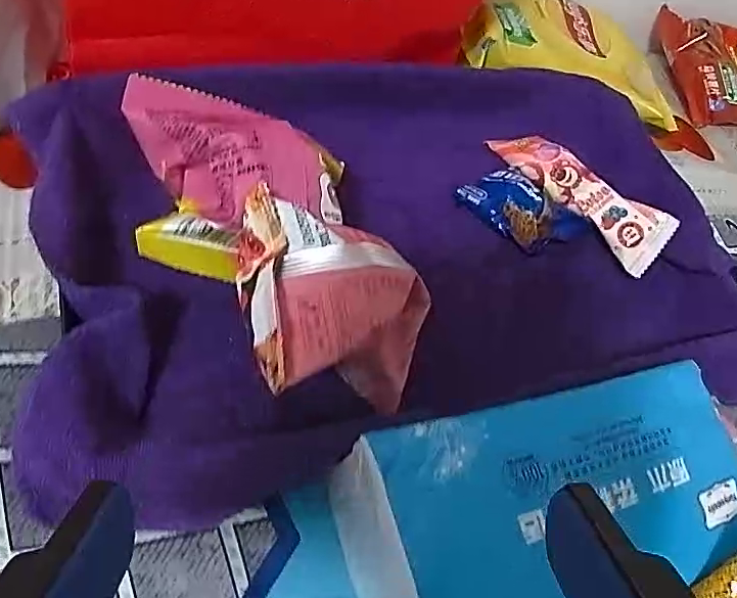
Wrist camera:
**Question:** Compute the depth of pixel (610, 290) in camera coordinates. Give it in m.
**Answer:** It's 0.319m away.

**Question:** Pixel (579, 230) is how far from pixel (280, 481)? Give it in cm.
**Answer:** ~21.1cm

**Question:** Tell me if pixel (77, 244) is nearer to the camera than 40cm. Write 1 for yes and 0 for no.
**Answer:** 1

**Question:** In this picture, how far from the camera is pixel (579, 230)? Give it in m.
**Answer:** 0.326m or so.

